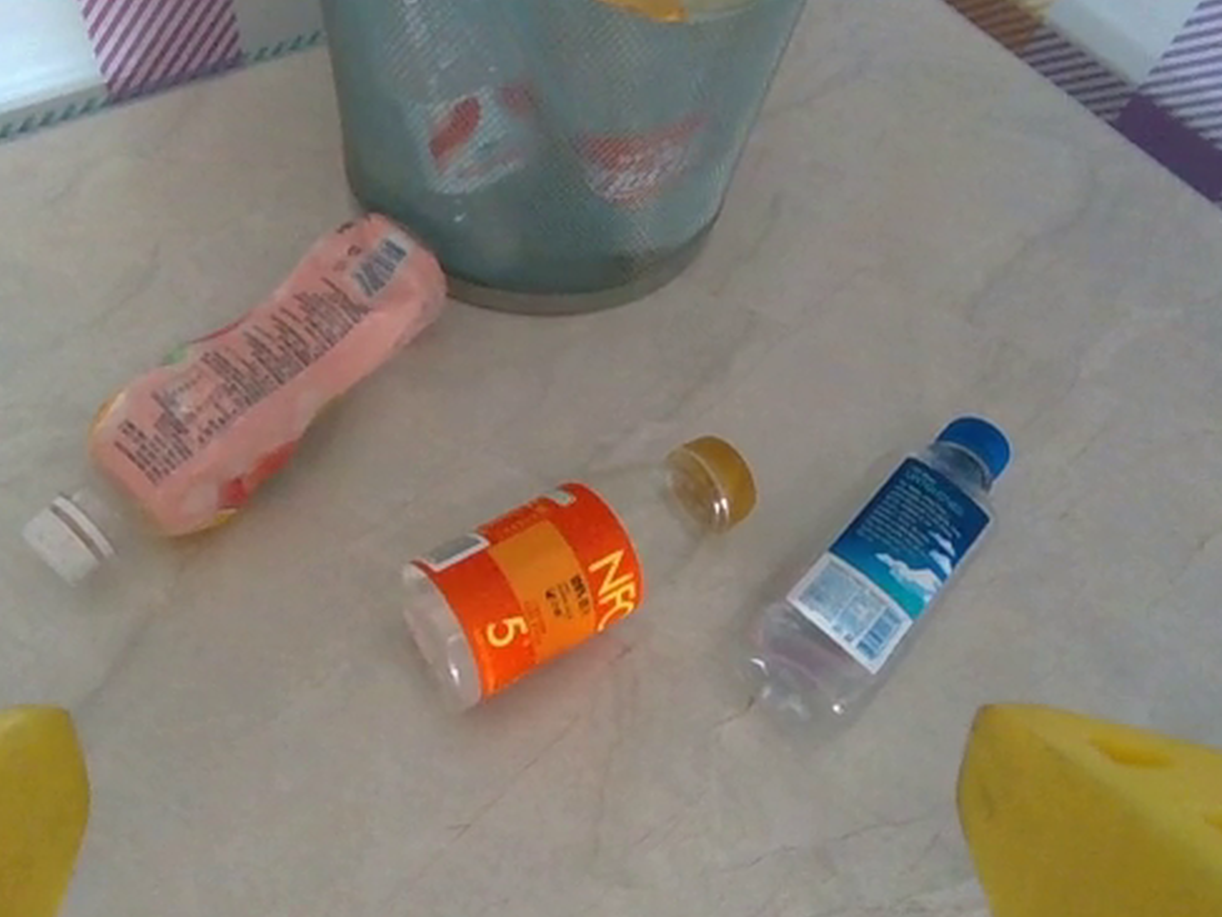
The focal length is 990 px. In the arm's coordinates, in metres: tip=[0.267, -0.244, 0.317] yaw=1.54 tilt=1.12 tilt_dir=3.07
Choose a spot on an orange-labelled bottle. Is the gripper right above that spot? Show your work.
Orange-labelled bottle: at (529, 595)
Where the gripper would land: below the image
Offset right in the image ~ 0.026 m
Offset up in the image ~ 0.131 m
Image right, in the arm's axes = (cos(yaw), sin(yaw)) = (cos(1.54), sin(1.54)) = (0.031, 1.000)
Image up, in the arm's axes = (-sin(yaw), cos(yaw)) = (-1.000, 0.031)
Move = offset right * image right + offset up * image up = 0.026 * (0.031, 1.000) + 0.131 * (-1.000, 0.031) = (-0.130, 0.030) m
Target = tip + move = (0.267, -0.244) + (-0.130, 0.030) = (0.137, -0.214) m
Distance to move = sqrt((-0.130)**2 + 0.030**2) = 0.133 m
Lined up (within 0.02 m)? 0.133 >= 0.02, so no
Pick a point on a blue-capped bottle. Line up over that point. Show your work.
Blue-capped bottle: at (877, 567)
Where the gripper would land: below the image
Offset right in the image ~ 0.161 m
Offset up in the image ~ 0.147 m
Image right, in the arm's axes = (cos(yaw), sin(yaw)) = (cos(1.54), sin(1.54)) = (0.031, 1.000)
Image up, in the arm's axes = (-sin(yaw), cos(yaw)) = (-1.000, 0.031)
Move = offset right * image right + offset up * image up = 0.161 * (0.031, 1.000) + 0.147 * (-1.000, 0.031) = (-0.142, 0.166) m
Target = tip + move = (0.267, -0.244) + (-0.142, 0.166) = (0.125, -0.078) m
Distance to move = sqrt((-0.142)**2 + 0.166**2) = 0.218 m
Lined up already (within 0.02 m)? 0.218 >= 0.02, so no
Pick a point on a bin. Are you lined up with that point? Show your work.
Bin: at (554, 108)
Where the gripper would land: below the image
Offset right in the image ~ 0.030 m
Offset up in the image ~ 0.300 m
Image right, in the arm's axes = (cos(yaw), sin(yaw)) = (cos(1.54), sin(1.54)) = (0.031, 1.000)
Image up, in the arm's axes = (-sin(yaw), cos(yaw)) = (-1.000, 0.031)
Move = offset right * image right + offset up * image up = 0.030 * (0.031, 1.000) + 0.300 * (-1.000, 0.031) = (-0.299, 0.039) m
Target = tip + move = (0.267, -0.244) + (-0.299, 0.039) = (-0.032, -0.205) m
Distance to move = sqrt((-0.299)**2 + 0.039**2) = 0.302 m
Lined up (within 0.02 m)? 0.302 >= 0.02, so no
